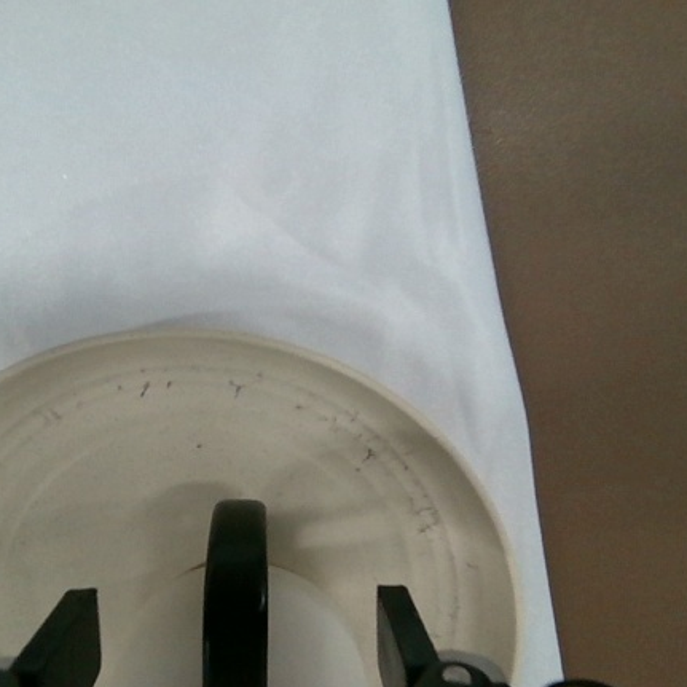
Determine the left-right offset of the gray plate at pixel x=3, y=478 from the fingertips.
The side offset from the fingertips to the gray plate at pixel x=3, y=478 works out to 8.6 centimeters to the left.
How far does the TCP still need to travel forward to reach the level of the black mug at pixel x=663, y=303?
I can't tell, because I don't see any black mug.
